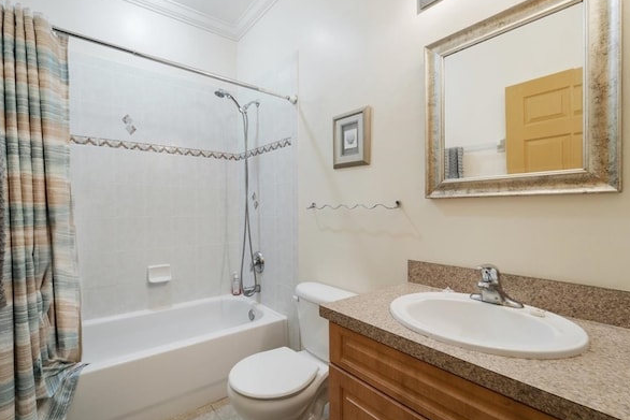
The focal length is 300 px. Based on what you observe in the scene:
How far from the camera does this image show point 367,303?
1046 mm

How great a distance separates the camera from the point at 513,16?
1.03 metres

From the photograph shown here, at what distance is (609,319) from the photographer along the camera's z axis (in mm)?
835

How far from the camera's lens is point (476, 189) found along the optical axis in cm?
111

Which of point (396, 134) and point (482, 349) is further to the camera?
point (396, 134)

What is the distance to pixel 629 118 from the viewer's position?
827 millimetres

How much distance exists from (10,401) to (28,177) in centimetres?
91

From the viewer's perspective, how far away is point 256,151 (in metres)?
2.41

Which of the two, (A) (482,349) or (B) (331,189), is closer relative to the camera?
(A) (482,349)

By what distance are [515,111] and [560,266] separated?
0.52m

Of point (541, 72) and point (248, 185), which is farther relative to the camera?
point (248, 185)

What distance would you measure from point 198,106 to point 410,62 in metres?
1.82

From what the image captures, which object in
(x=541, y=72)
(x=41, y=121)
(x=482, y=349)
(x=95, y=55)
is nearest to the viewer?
(x=482, y=349)

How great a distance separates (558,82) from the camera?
939 mm

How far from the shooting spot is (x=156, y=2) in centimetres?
224

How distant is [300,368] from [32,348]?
1158 mm

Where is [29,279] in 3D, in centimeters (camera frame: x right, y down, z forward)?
(-121, 30, 123)

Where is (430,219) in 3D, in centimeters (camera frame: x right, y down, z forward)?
(48, 4, 127)

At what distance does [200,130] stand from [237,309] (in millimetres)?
1525

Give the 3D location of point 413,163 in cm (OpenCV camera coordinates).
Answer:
(43, -20, 133)

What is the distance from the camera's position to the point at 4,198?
112cm

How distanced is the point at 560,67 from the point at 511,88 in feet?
0.45

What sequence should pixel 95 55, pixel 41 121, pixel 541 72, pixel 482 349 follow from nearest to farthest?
pixel 482 349
pixel 541 72
pixel 41 121
pixel 95 55
